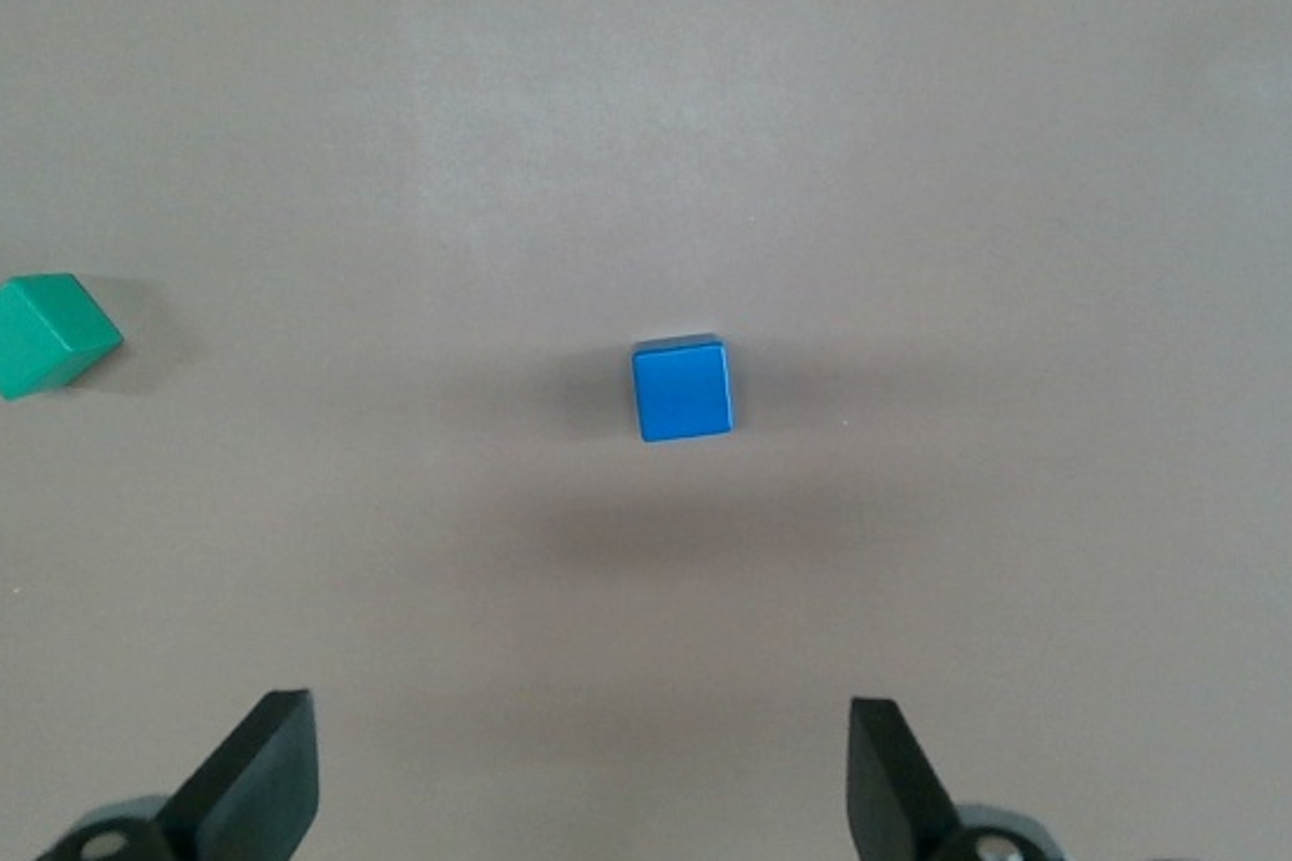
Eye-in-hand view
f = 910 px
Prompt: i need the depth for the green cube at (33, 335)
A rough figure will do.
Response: about 47 cm

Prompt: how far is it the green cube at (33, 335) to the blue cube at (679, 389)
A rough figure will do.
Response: about 34 cm

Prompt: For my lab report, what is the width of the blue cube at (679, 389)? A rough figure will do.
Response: about 5 cm

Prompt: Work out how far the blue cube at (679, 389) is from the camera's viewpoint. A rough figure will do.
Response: about 49 cm

